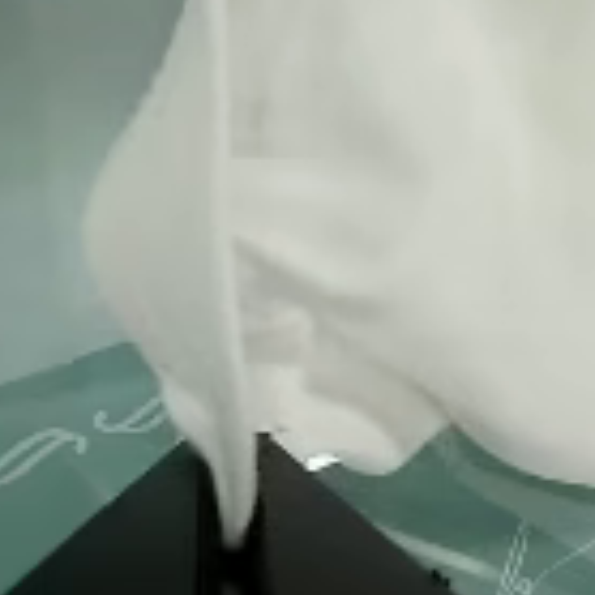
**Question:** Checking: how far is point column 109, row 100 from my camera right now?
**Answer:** About 20.3 cm

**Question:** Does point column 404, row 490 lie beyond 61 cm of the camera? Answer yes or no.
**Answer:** No

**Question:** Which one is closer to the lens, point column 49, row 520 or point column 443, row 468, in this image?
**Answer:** Point column 49, row 520

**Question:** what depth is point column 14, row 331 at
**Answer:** About 20.5 cm

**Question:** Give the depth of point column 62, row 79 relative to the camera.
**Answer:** About 19.5 cm

